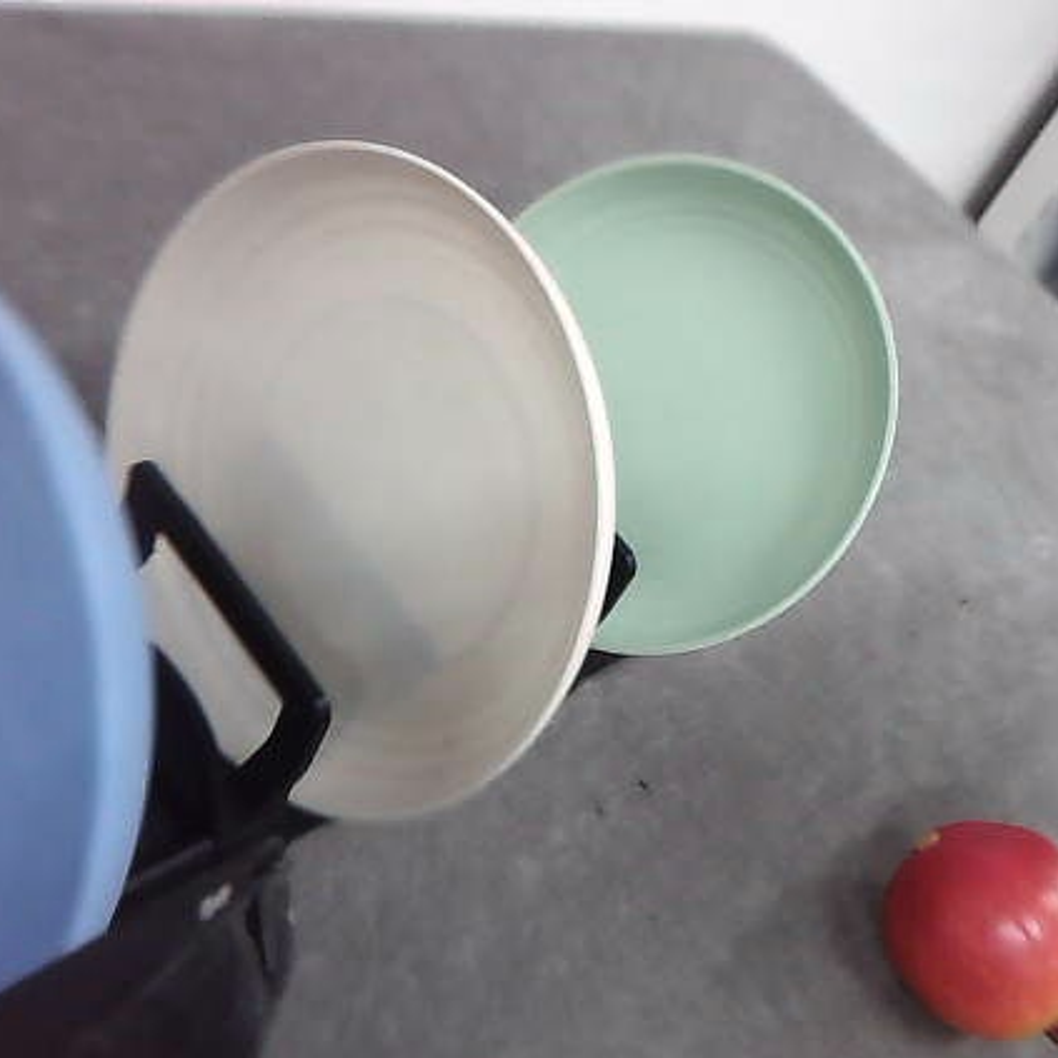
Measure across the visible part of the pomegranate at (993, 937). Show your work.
Physical size ≈ 8.8 cm
Opposite edges: (990, 1039), (998, 821)
Apparent size = √((998 - 990)² + (1039 - 821)²) = 218 px
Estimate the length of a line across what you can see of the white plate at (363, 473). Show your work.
Physical size ≈ 21.7 cm
Opposite edges: (228, 176), (529, 744)
Apparent size = √((529 - 228)² + (744 - 176)²) = 643 px
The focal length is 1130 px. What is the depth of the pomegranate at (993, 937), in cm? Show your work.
Distance = focal length · physical size / apparent size = 1130 · 8.8 / 218 = 45.6 cm
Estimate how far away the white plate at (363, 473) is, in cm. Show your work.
Distance = focal length · physical size / apparent size = 1130 · 21.7 / 643 = 38.1 cm
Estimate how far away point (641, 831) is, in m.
0.502
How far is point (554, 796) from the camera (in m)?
0.498
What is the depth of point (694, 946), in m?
0.467
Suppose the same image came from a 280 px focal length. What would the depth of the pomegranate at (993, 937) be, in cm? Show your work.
Distance = focal length · physical size / apparent size = 280 · 8.8 / 218 = 11.3 cm
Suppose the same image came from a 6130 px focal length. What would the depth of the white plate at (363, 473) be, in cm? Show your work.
Distance = focal length · physical size / apparent size = 6130 · 21.7 / 643 = 206.9 cm
